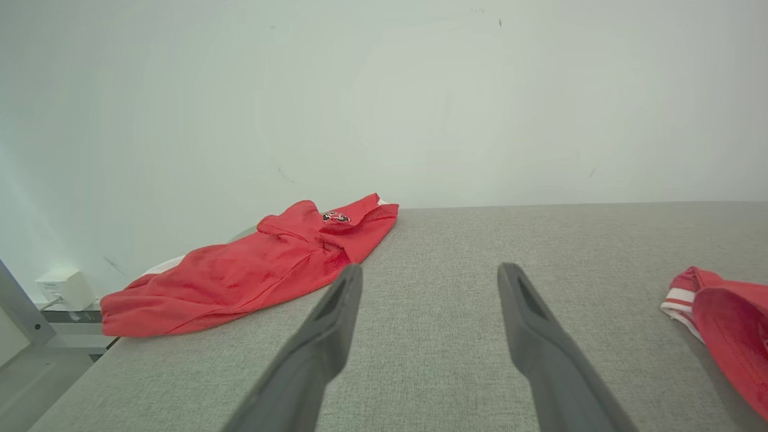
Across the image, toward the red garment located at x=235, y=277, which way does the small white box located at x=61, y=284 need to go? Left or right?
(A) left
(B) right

B

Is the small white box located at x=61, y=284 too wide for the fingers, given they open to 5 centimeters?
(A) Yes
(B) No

A

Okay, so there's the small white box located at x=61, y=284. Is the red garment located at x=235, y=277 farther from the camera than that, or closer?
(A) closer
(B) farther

A

